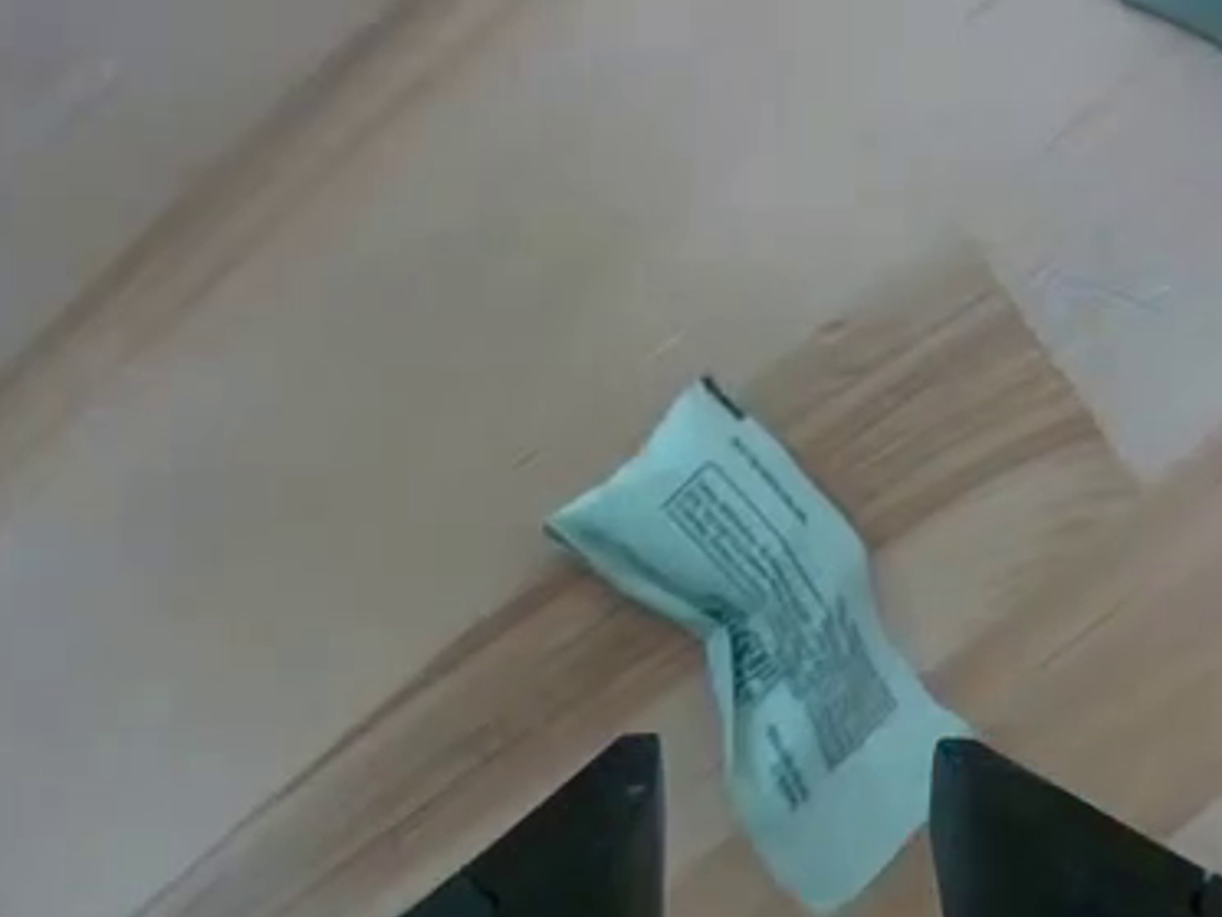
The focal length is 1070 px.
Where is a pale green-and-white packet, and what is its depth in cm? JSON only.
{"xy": [770, 645], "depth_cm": 12.7}
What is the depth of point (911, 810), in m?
0.133
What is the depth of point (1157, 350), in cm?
13.0
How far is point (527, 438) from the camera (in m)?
0.123
